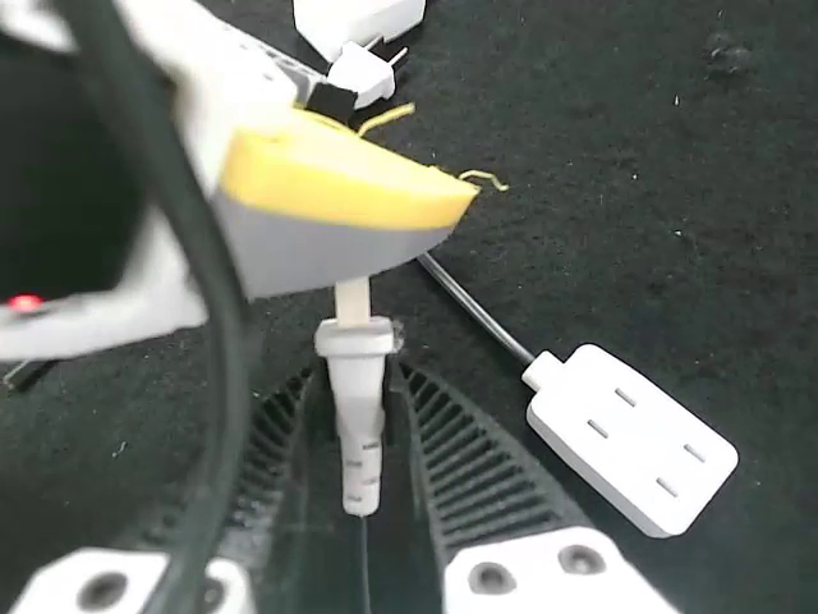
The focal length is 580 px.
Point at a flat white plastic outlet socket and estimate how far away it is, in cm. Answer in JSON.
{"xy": [633, 435], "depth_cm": 15.3}
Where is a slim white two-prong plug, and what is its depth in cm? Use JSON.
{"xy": [352, 429], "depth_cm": 12.2}
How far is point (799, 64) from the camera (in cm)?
23.7
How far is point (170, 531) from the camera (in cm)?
7.9
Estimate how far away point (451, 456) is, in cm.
9.8
